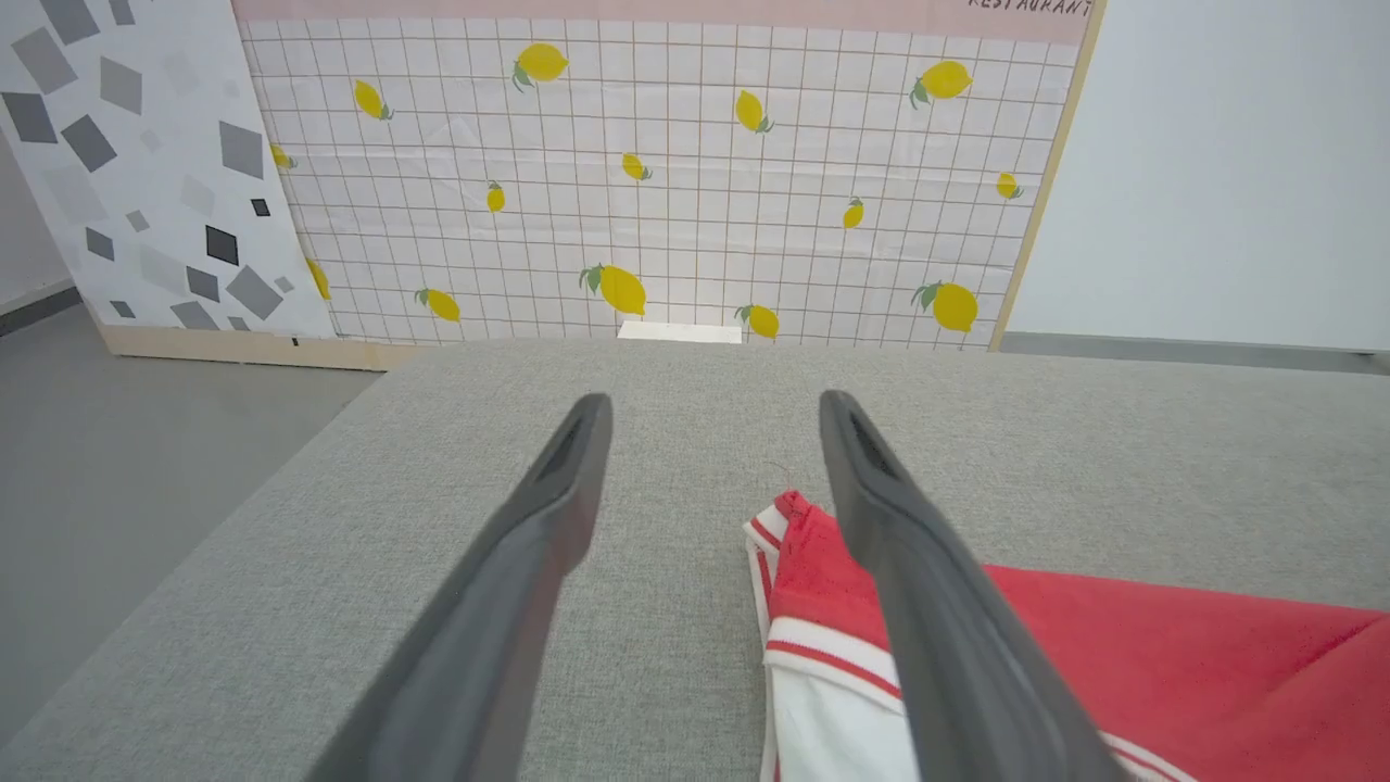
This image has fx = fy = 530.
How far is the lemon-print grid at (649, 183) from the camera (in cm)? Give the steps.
True size ≈ 124.5 cm
Endpoints: (285, 179), (1036, 188)
Size in the image = √((1036 − 285)² + (188 − 179)²) = 751 px
Distance = focal length × true size / size in the image = 530 × 124.5 / 751 = 87.9 cm
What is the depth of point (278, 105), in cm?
81.4
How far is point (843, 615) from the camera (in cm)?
19.3
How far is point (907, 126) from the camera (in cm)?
79.5
